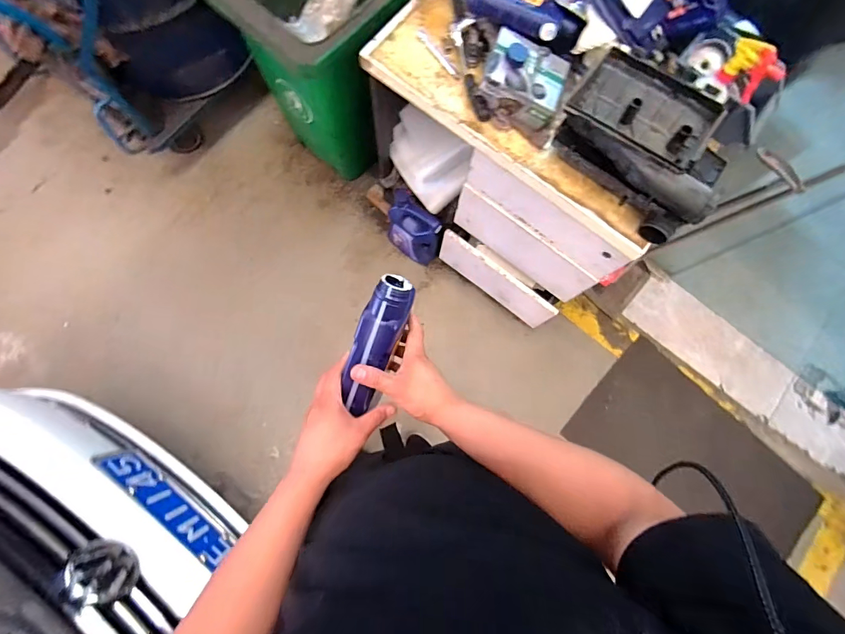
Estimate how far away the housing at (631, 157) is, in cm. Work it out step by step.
Edge pixels: (583, 77), (714, 208)
Actual span ≈ 38.6 cm
Span in pixels = √((714 − 583)² + (208 − 77)²) = 185 px
Focal length ≈ 400 px
Depth = focal length × actual span ÷ span in pixels = 400 × 38.6 ÷ 185 = 83.5 cm
